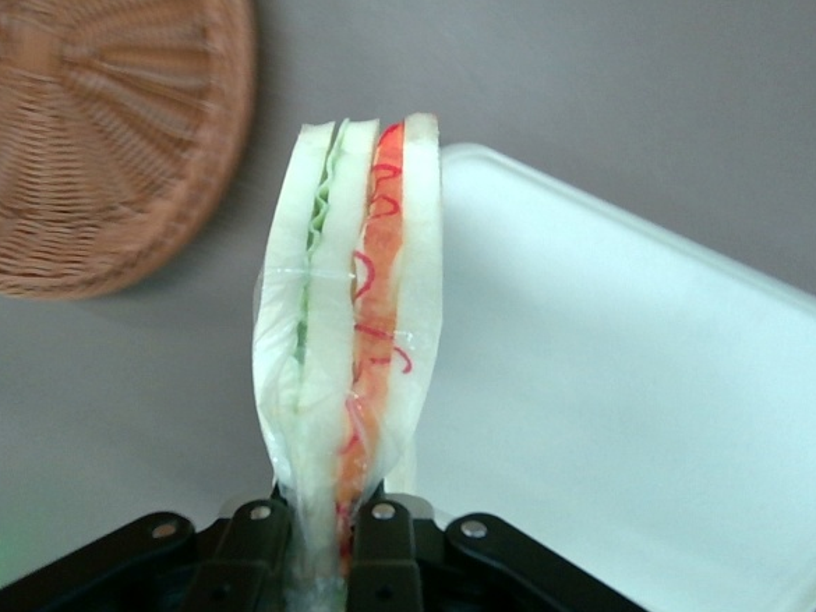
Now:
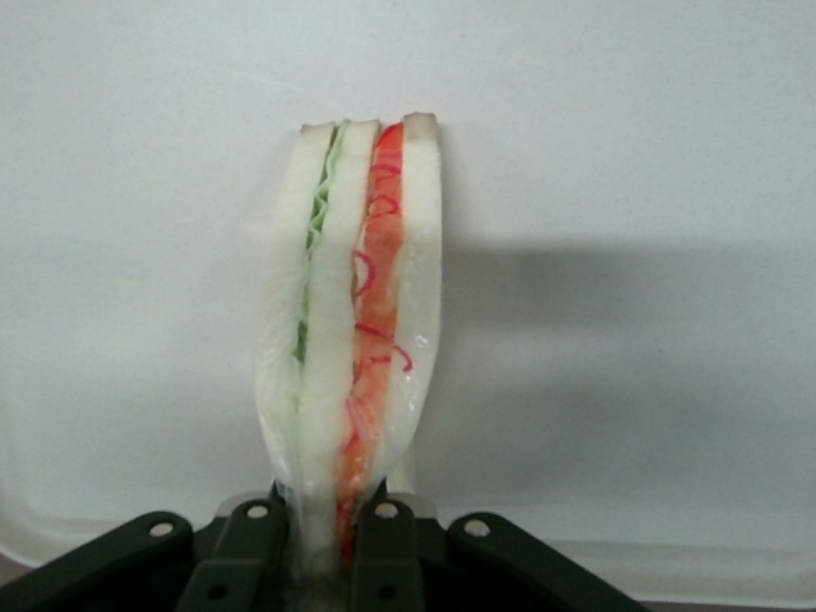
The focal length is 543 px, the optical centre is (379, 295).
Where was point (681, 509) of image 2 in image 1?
[677, 595]
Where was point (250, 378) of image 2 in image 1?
[496, 441]
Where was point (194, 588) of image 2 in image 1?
on the gripper
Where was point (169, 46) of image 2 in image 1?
[560, 273]
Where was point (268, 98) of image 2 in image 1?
[595, 320]
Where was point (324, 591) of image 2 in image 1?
moved
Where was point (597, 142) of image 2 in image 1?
[740, 415]
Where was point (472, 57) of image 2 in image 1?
[705, 352]
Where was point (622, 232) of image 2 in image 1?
[727, 459]
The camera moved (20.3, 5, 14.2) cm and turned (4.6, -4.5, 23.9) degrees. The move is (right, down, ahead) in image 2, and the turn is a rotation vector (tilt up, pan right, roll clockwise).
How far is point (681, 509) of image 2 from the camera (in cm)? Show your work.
In image 1: (677, 595)
Lens distortion: small
Without the rotation = (677, 595) rotated by (-4.6, 4.5, -23.9) degrees = (865, 499)
Disparity in x = 865 - 681 = 184 px
Pixels from centre = 865 - 379 = 486 px
Depth = (focal length × move right - pixels from centre × move ahead) / disparity = (543 × 20.3 - 486 × 14.2) / 184 = (11022.9 - 6901.2) / 184 = 4121.7 / 184 = 22.4 cm
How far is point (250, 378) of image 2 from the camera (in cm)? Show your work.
In image 1: (496, 441)
Lens distortion: small
Without the rotation = (496, 441) rotated by (-4.6, 4.5, -23.9) degrees = (604, 419)
Disparity in x = 604 - 250 = 354 px
Pixels from centre = 604 - 379 = 225 px
Depth = (focal length × move right - pixels from centre × move ahead) / disparity = (543 × 20.3 - 225 × 14.2) / 354 = (11022.9 - 3195) / 354 = 7827.9 / 354 = 22.1 cm
